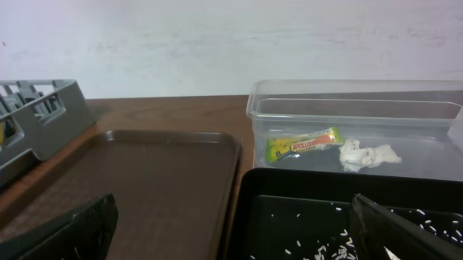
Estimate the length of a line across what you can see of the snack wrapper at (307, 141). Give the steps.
True span ≈ 11.2 cm
Edges: (266, 151), (339, 134)
Span in the image = √((339 - 266)² + (151 - 134)²) = 75 px
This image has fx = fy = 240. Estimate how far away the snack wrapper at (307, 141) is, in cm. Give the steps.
Distance from the camera = focal length · true span / span in the image = 240 · 11.2 / 75 = 35.8 cm
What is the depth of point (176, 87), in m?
0.624
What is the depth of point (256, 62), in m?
0.568
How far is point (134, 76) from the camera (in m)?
0.622
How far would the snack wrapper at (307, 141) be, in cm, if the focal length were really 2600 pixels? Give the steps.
Distance from the camera = focal length · true span / span in the image = 2600 · 11.2 / 75 = 388.3 cm
